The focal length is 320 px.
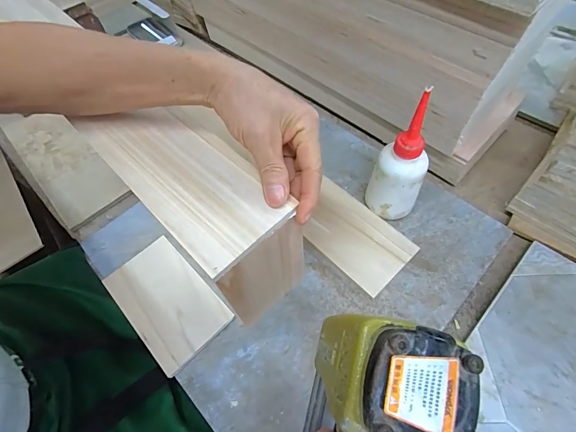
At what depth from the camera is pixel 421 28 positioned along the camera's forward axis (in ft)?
1.086

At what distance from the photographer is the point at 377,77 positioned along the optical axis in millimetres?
416

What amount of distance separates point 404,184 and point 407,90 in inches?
5.00

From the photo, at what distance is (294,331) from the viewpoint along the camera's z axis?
35.1 centimetres

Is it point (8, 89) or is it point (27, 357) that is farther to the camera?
point (27, 357)

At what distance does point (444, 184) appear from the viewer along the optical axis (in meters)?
0.453

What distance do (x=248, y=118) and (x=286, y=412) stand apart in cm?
27.8

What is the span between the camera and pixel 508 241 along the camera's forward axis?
1.294 ft

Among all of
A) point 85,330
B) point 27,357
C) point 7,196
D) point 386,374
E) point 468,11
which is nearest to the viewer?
point 386,374

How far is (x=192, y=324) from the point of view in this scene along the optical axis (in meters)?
0.357

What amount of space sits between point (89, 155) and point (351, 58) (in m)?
0.433

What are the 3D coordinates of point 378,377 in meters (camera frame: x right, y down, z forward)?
(0.040, 0.071, 0.140)

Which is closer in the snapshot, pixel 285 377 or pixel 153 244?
pixel 285 377

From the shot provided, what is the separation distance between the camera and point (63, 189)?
1.559 feet

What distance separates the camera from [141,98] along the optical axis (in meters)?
0.268

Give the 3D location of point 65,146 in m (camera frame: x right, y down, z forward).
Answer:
(-0.372, -0.116, 0.530)

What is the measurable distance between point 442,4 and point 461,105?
0.336 ft

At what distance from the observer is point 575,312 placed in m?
0.336

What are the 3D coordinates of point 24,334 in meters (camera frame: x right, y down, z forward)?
(-0.326, 0.147, 0.392)

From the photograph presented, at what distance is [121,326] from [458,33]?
60.0cm

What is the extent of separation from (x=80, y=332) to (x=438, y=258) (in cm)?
46.8

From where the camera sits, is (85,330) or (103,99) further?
(85,330)

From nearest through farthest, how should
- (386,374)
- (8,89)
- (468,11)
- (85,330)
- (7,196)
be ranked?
(386,374) → (8,89) → (468,11) → (85,330) → (7,196)
